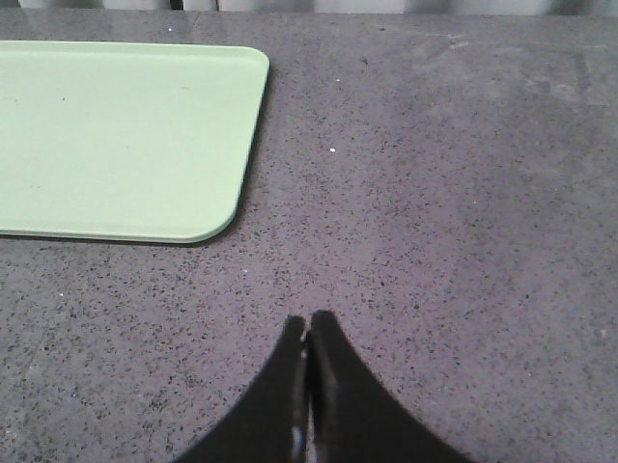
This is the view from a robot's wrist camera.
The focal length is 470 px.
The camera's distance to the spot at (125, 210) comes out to 36.5 cm.
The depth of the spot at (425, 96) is 46.6 cm.
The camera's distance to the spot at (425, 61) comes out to 51.0 cm.
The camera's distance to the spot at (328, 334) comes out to 10.1 cm.
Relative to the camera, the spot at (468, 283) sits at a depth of 32.1 cm.
